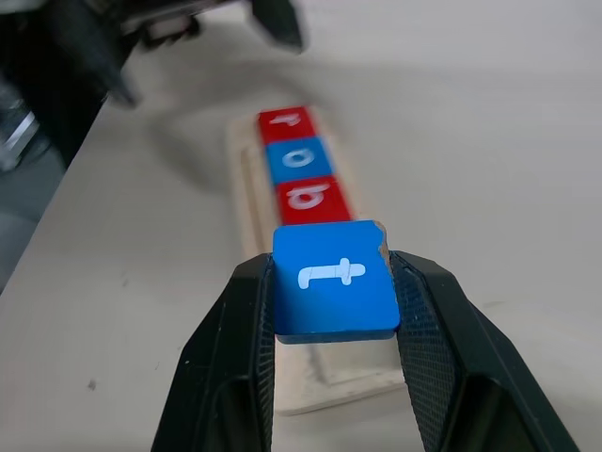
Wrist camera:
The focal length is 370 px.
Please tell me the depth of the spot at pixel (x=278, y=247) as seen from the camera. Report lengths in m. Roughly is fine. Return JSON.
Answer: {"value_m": 0.10}
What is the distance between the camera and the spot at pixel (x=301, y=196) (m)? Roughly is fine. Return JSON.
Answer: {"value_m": 0.17}
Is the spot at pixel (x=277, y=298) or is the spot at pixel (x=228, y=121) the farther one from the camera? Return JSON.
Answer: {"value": "spot at pixel (x=228, y=121)"}
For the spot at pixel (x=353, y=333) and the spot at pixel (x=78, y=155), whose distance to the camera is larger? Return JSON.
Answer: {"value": "spot at pixel (x=78, y=155)"}
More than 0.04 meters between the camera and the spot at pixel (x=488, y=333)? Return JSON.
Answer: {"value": true}
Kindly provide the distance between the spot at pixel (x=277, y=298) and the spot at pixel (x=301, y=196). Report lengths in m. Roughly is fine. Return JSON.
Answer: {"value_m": 0.09}
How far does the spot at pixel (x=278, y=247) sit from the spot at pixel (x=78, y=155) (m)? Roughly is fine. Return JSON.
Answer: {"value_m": 0.17}
